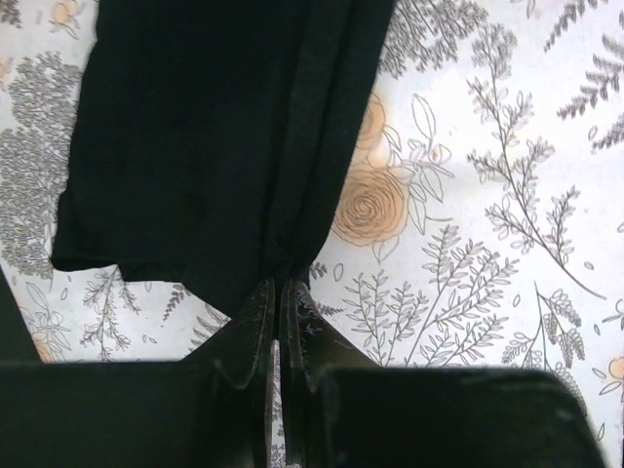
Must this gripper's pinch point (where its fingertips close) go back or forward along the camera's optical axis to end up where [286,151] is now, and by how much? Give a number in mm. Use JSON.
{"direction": "forward", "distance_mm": 43}

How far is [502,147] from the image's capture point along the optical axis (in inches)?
7.53

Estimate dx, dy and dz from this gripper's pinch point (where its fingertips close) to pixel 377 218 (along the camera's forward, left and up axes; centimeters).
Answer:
(5.7, -4.2, 2.8)

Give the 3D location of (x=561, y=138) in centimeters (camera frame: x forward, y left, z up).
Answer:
(18.7, -10.8, 4.1)

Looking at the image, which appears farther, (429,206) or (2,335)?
(2,335)

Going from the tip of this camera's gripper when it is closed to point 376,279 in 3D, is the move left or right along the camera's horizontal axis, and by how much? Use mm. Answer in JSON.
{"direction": "right", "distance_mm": 42}

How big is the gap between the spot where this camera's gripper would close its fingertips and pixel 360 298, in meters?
0.07

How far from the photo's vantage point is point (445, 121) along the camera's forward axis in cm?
19.4

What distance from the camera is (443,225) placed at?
20.1cm

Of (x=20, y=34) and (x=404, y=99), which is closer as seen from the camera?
(x=404, y=99)

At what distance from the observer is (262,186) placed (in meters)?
0.20

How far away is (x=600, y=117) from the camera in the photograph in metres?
0.18

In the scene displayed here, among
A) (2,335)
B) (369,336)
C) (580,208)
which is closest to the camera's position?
(580,208)

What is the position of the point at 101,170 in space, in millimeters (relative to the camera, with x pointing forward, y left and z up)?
(212, 109, 33)

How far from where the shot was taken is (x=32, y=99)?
230 mm

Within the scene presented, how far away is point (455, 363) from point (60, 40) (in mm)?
269

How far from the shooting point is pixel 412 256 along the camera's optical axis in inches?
8.10

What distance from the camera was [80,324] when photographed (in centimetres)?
24.8

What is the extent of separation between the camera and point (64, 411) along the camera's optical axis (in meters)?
0.03

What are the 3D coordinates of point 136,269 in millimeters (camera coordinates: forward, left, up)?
(231, 99, -20)

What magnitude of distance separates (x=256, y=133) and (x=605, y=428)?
0.21m

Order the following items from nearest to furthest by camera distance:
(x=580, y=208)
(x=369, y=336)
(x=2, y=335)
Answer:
(x=580, y=208), (x=369, y=336), (x=2, y=335)

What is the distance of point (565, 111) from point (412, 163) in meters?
0.07

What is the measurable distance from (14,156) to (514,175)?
27.2 centimetres

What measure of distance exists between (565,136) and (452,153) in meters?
0.05
